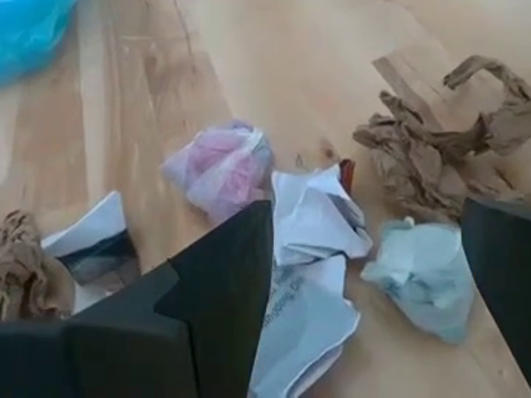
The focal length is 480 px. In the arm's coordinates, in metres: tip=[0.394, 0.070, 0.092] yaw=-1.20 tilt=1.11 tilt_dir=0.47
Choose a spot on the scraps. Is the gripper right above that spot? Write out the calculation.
Scraps: pixel (440, 147)
Spot straight below the gripper: (401, 355)
Offset right in the picture ≈ 0.028 m
Offset up in the picture ≈ 0.086 m
Picture right, in the arm's axes = (cos(yaw), sin(yaw)) = (cos(-1.20), sin(-1.20)) = (0.362, -0.932)
Picture up, in the arm's axes = (-sin(yaw), cos(yaw)) = (0.932, 0.362)
Move = offset right × picture right + offset up × picture up = 0.028 × (0.362, -0.932) + 0.086 × (0.932, 0.362) = (0.090, 0.005) m
New position = tip + move = (0.394, 0.070) + (0.090, 0.005) = (0.484, 0.075) m
Distance to move = √(0.090² + 0.005²) = 0.090 m
Lined up (within 0.02 m)? 0.090 ≥ 0.02, so no
